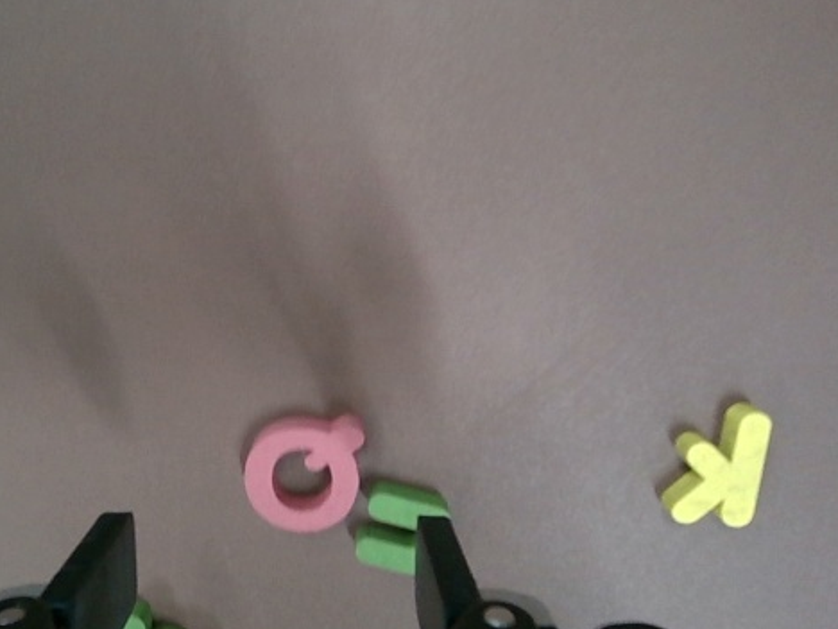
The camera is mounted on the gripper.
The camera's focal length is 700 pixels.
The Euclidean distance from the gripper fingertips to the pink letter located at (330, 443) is 4 centimeters.
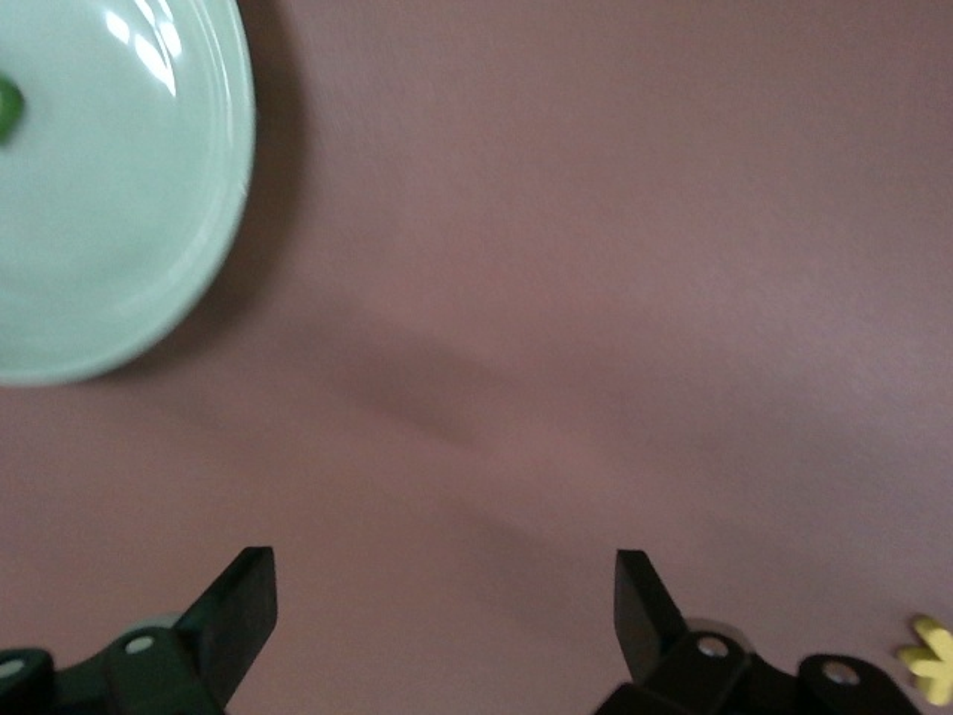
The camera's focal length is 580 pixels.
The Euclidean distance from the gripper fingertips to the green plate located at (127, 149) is 19 centimeters.
